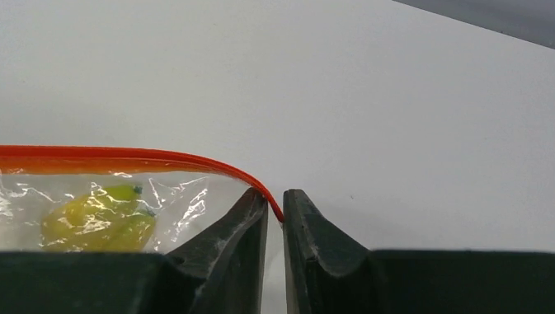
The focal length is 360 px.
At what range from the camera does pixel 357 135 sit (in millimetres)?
375

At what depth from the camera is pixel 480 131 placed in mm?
392

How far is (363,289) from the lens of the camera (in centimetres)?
4.4

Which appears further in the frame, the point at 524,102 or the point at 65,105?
the point at 524,102

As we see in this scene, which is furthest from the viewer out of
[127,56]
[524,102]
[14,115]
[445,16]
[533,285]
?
[445,16]

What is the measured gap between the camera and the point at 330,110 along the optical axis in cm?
38.6

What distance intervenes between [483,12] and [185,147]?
450 millimetres

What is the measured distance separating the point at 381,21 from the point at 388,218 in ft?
0.871

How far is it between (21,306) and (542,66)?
0.568 m

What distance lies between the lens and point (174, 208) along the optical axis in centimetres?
32.2

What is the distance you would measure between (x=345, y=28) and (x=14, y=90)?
375 mm

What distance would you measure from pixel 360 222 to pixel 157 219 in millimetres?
184

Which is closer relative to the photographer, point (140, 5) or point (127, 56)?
point (127, 56)

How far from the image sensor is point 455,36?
18.02 inches

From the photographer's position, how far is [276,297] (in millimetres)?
296

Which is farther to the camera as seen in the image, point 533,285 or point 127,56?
point 127,56

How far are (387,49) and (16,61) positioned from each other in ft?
1.369

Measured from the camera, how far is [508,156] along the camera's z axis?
381 mm

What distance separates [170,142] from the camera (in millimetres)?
350

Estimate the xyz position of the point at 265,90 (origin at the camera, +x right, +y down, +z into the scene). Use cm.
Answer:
(-1.3, -7.3, 38.9)

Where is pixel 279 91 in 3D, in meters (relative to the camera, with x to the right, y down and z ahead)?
(0.003, -0.071, 0.390)

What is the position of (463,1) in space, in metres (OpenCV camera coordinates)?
(0.259, -0.217, 0.488)

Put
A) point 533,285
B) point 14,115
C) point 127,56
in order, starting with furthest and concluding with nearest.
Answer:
1. point 127,56
2. point 14,115
3. point 533,285
